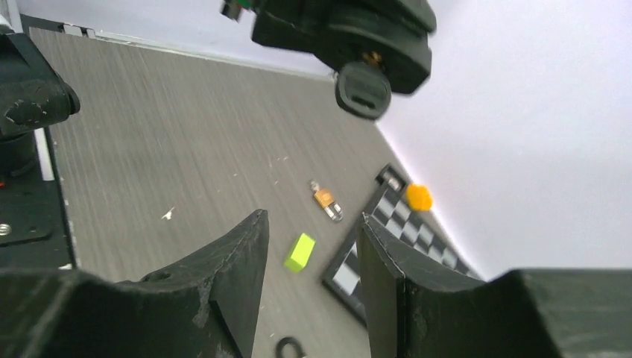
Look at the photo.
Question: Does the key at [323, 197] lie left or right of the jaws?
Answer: right

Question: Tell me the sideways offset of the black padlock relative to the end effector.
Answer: right 23 mm

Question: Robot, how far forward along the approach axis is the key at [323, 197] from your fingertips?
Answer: approximately 260 mm

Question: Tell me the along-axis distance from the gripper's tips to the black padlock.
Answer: approximately 42 mm

